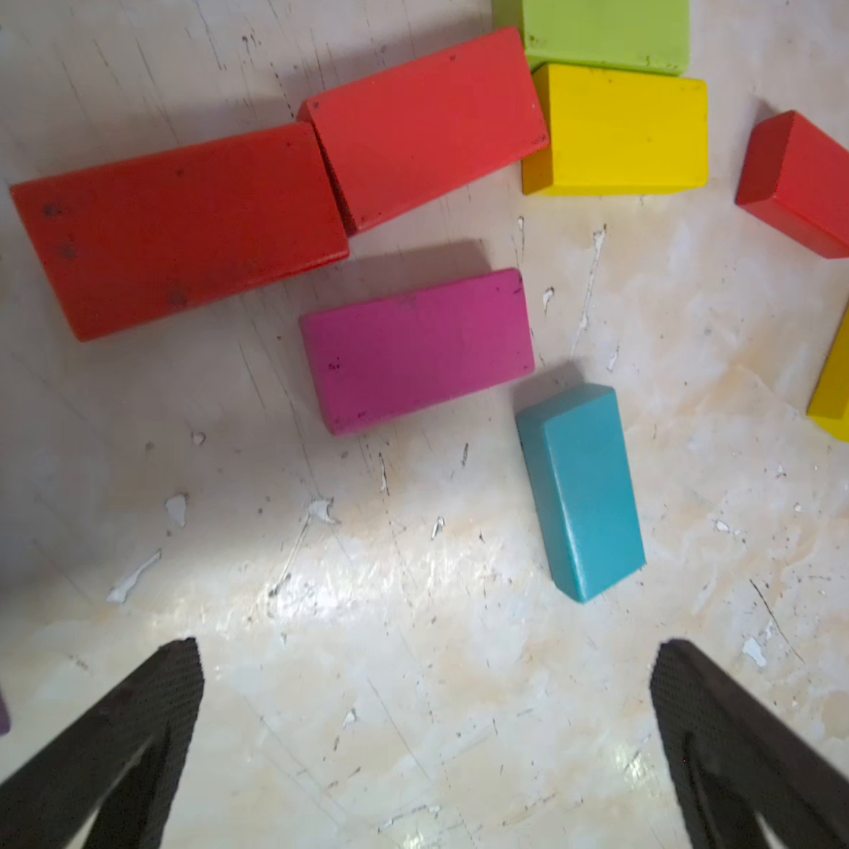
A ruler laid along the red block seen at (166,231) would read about 60 millimeters.
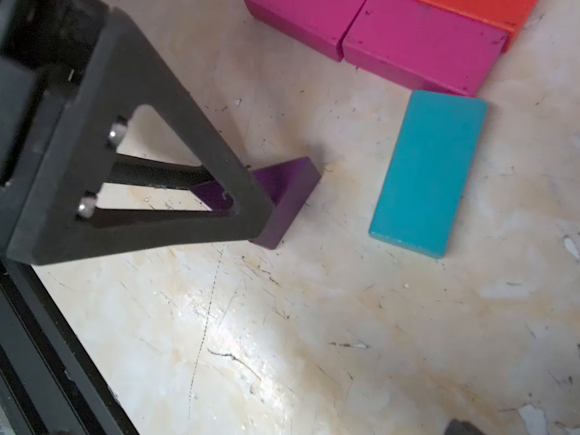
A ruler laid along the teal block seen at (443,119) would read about 61 millimeters.
